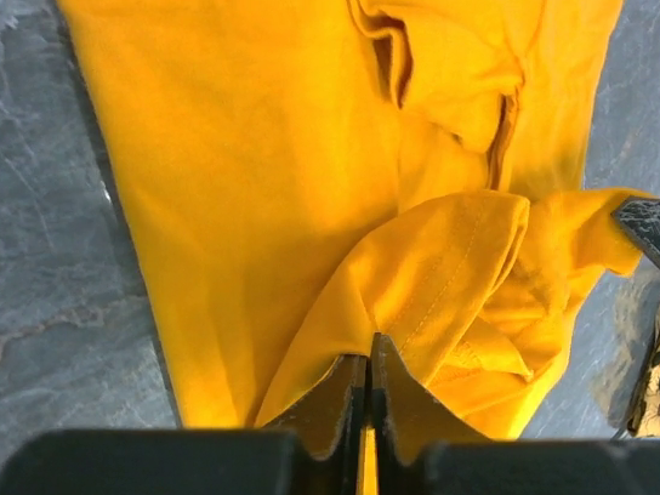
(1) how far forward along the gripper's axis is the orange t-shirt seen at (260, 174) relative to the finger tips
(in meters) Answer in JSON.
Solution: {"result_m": 0.031}
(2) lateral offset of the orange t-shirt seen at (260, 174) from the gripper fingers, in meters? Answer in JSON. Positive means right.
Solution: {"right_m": -0.031}
